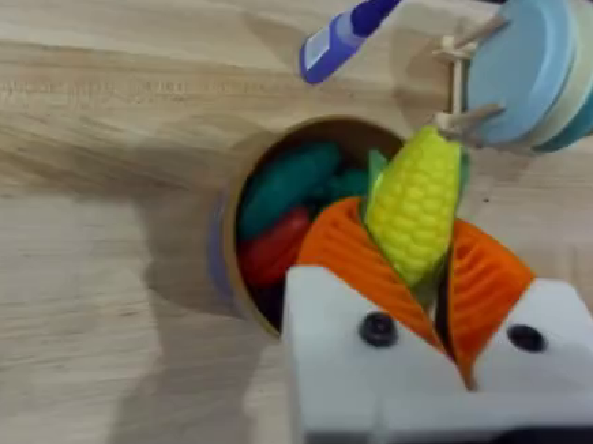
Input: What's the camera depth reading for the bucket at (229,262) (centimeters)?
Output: 26.0
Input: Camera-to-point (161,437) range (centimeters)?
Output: 32.1
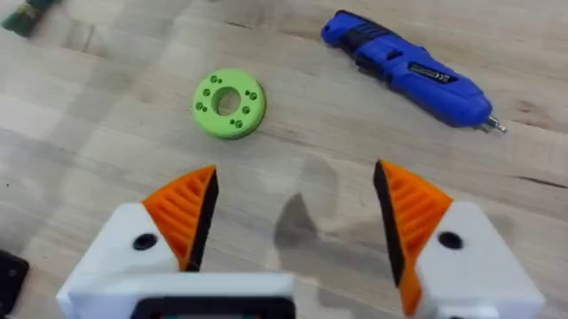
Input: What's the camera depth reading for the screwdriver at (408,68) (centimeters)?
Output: 35.4
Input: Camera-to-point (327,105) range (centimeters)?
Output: 40.3
